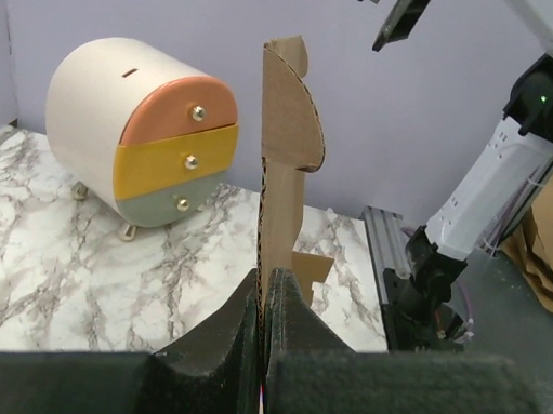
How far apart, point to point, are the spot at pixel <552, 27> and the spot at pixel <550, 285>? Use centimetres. 59.1 centimetres
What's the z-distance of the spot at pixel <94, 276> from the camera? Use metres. 0.579 metres
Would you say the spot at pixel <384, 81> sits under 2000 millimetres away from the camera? yes
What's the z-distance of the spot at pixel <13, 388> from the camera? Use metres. 0.031 metres
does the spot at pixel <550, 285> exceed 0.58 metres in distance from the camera yes
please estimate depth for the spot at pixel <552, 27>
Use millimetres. 423 millimetres
